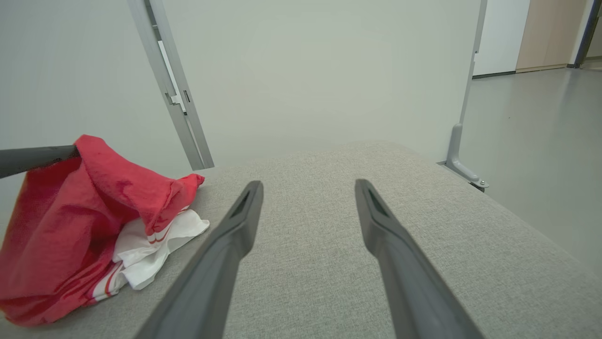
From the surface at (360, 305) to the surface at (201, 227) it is 218 millimetres.
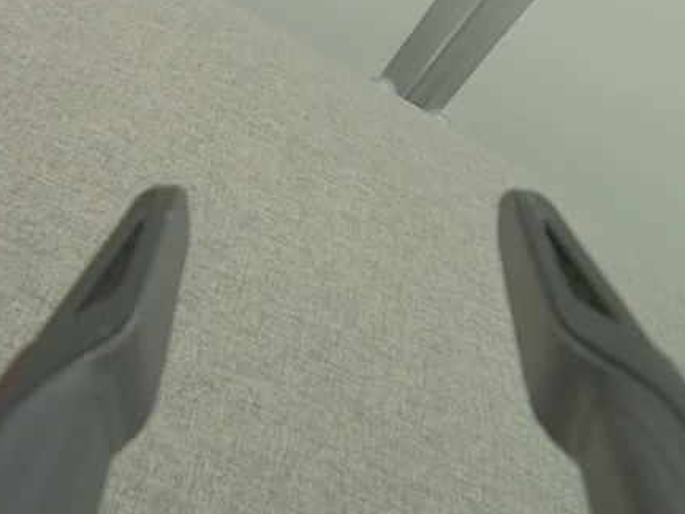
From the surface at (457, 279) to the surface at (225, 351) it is 135 millimetres.
